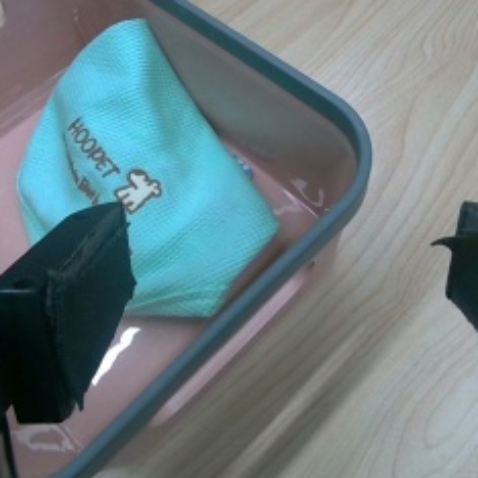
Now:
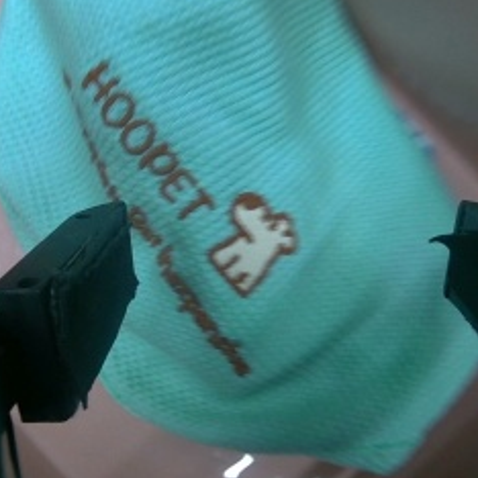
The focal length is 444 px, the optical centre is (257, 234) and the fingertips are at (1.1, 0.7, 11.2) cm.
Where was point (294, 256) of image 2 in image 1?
[159, 198]
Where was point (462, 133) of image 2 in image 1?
[265, 160]
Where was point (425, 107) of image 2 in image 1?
[248, 153]
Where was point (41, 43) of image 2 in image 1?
[53, 124]
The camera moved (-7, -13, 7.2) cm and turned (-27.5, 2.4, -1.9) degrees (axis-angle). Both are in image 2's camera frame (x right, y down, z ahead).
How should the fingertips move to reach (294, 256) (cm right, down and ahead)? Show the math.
In image 1: (159, 198)
Lens distortion: small
Without the rotation = (159, 198) rotated by (27.5, -2.4, 1.9) degrees = (125, -51)
Parallax in y = -51 − 256 = -307 px
Pixels from centre = -51 − 234 = -285 px
Depth = (focal length × move down − pixels from centre × move ahead) / parallax = (444 × (-13) − (-285) × 7.2) / (-307) = (-5772 − (-2052)) / (-307) = -3720 / (-307) = 12.1 cm
Right of the camera = (x − centre x) × depth / focal length = (294 − 257) × 12.1 / 444 = 1.0 cm
Down from the camera = (y − centre y) × depth / focal length = (256 − 234) × 12.1 / 444 = 0.6 cm
From the fingertips = (right, down, depth) − fingertips = (1.0, 0.6, 12.1) − (1.1, 0.7, 11.2) = (-0.1, -0.1, 0.9) cm
Would closing now pinch that exact spot? maybe
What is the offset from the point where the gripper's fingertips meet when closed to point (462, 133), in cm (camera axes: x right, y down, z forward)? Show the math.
In image 1: (265, 160)
Lens distortion: small
Without the rotation = (265, 160) rotated by (27.5, -2.4, 1.9) degrees = (253, -100)
Parallax in y = -100 − 133 = -233 px
Pixels from centre = -100 − 234 = -334 px
Depth = (focal length × move down − pixels from centre × move ahead) / parallax = (444 × (-13) − (-334) × 7.2) / (-233) = (-5772 − (-2404.8)) / (-233) = -3367.2 / (-233) = 14.5 cm
Right of the camera = (x − centre x) × depth / focal length = (462 − 257) × 14.5 / 444 = 6.7 cm
Down from the camera = (y − centre y) × depth / focal length = (133 − 234) × 14.5 / 444 = -3.3 cm
From the fingertips = (right, down, depth) − fingertips = (6.7, -3.3, 14.5) − (1.1, 0.7, 11.2) = (5.6, -4.0, 3.3) cm
Would closing now pinch that exact spot? no
